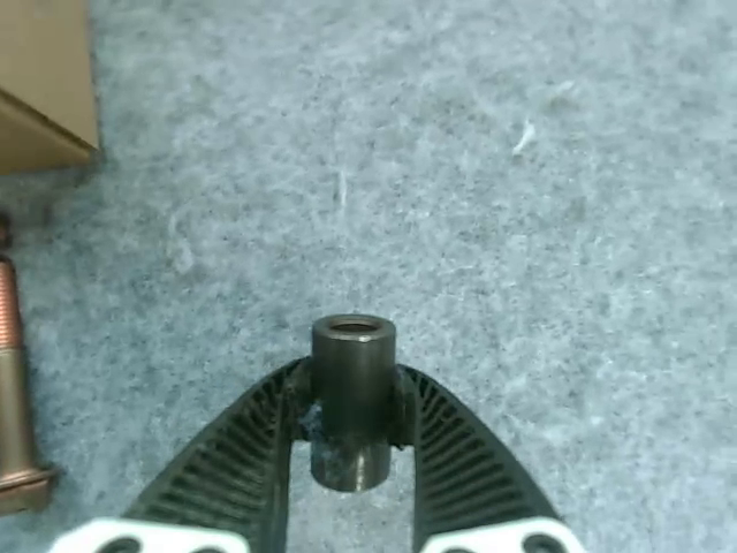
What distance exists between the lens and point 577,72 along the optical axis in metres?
0.164

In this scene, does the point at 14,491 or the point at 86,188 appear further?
the point at 86,188

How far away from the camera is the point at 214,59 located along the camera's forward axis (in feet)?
0.560

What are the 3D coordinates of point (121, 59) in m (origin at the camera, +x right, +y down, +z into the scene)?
(-0.086, -0.072, 0.172)

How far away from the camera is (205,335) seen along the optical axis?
161mm

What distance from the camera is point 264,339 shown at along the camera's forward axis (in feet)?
0.524

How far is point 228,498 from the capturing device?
0.083 metres

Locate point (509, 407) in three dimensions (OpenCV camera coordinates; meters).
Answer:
(0.038, 0.039, 0.154)

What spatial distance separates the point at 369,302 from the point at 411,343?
18 millimetres

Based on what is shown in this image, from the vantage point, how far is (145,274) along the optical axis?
0.537 feet

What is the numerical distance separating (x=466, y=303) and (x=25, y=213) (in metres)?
0.144

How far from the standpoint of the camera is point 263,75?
169 millimetres

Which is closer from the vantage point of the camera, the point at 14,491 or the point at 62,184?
the point at 14,491

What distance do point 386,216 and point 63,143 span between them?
0.318 feet

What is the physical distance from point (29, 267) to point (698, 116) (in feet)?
0.707

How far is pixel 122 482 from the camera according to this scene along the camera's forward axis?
6.19 inches

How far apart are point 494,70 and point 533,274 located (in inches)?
2.60

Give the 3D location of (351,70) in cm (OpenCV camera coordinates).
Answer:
(-1.0, -6.7, 16.8)

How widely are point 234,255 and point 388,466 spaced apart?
8.2 centimetres

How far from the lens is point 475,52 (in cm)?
16.7
